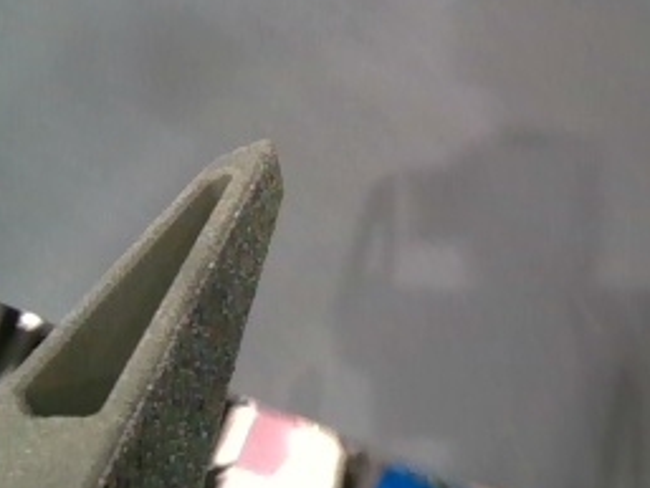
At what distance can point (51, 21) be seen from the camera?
0.909 ft

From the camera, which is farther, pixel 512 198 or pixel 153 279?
pixel 512 198

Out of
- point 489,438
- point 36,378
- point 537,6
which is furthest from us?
point 489,438

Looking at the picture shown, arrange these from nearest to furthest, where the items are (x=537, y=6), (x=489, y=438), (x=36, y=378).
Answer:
1. (x=36, y=378)
2. (x=537, y=6)
3. (x=489, y=438)

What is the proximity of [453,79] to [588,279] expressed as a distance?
0.075 metres

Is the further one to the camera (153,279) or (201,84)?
(201,84)

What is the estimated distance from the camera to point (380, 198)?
0.856 ft

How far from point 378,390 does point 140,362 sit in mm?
188

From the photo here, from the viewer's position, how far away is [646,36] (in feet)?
0.768

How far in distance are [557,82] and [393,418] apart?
0.120 m

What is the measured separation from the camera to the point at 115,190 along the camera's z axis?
28.0cm

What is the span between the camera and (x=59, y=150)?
28.3 centimetres

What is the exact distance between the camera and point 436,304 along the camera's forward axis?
10.30 inches

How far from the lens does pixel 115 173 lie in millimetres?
279

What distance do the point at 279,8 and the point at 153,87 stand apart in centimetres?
4.7

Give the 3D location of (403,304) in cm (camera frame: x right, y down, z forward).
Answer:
(2.6, 1.9, 26.4)

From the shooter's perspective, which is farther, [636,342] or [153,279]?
[636,342]

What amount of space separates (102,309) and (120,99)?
0.189 m

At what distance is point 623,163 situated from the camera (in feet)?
0.792

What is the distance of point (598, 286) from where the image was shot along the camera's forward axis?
249mm

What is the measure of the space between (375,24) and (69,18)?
0.313ft

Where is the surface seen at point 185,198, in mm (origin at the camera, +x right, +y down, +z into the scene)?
(-17, -6, 114)

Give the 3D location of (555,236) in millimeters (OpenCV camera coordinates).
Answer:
(72, -2, 250)
